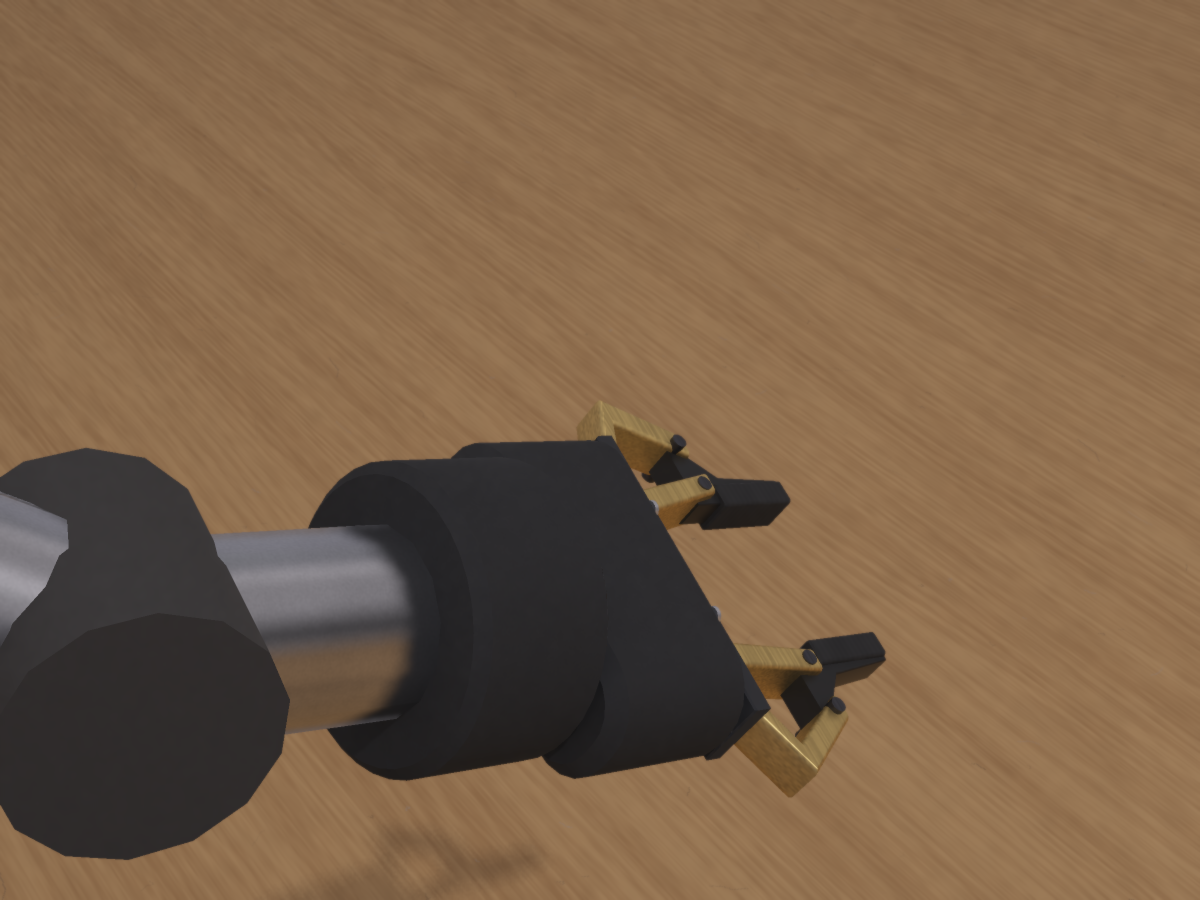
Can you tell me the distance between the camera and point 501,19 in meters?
1.88

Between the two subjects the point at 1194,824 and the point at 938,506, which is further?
the point at 938,506

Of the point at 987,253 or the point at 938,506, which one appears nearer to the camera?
the point at 938,506

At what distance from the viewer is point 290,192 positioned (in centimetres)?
155.9

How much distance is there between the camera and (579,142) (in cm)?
164.2

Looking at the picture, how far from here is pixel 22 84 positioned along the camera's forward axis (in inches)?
68.63

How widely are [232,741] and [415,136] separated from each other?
1292mm

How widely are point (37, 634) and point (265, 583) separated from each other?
0.06 metres

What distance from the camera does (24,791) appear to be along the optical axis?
38.5 cm

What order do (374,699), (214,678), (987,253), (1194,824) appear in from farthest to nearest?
1. (987,253)
2. (1194,824)
3. (374,699)
4. (214,678)

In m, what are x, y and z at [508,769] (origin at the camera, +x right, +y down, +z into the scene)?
(-0.045, 0.157, 0.994)

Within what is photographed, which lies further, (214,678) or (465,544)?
(465,544)

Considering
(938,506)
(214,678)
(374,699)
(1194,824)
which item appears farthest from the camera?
(938,506)

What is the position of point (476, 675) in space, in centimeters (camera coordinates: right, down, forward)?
(-2.7, 4.9, 44.0)

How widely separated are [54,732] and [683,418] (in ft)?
2.99

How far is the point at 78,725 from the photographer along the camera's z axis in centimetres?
38.2

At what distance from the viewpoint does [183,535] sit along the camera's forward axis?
16.12 inches

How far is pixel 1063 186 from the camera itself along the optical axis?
5.160 ft

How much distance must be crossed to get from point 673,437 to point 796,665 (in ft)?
0.25

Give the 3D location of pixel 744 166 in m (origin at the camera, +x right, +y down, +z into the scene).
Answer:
(0.115, -0.225, 1.603)

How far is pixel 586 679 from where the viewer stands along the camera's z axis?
46.2 cm

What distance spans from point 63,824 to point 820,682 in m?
0.21

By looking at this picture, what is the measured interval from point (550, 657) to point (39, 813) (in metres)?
0.12
